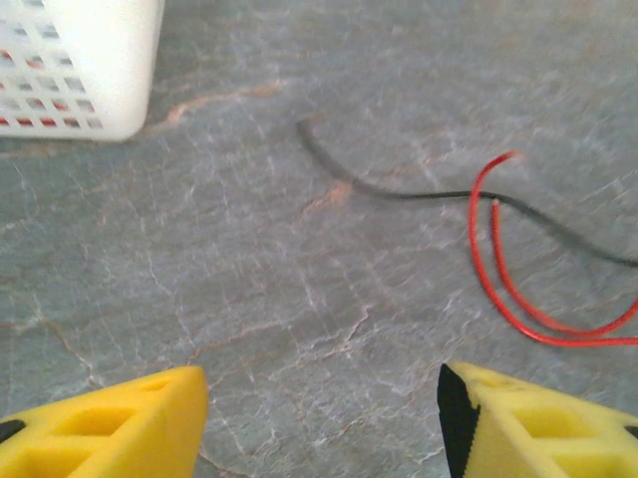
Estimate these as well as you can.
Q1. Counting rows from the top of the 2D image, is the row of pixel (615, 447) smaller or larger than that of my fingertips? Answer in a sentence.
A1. The row number is larger for pixel (615, 447).

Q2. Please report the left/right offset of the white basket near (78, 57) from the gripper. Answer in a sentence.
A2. I need to move sideways to line up with the white basket near (78, 57), and the move is 9.6 centimetres to the left.

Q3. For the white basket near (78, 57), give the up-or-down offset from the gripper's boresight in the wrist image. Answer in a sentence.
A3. For the arm to point straight at the white basket near (78, 57), its up/down shift in the gripper's own frame is 7.0 centimetres up.

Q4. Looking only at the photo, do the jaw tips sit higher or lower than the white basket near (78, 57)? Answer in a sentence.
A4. In the photo, the jaw tips appear lower than the white basket near (78, 57).

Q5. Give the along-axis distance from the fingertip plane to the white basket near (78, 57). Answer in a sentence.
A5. Looking down the gripper's axis, the fingertips are behind the white basket near (78, 57) by 10.0 centimetres.

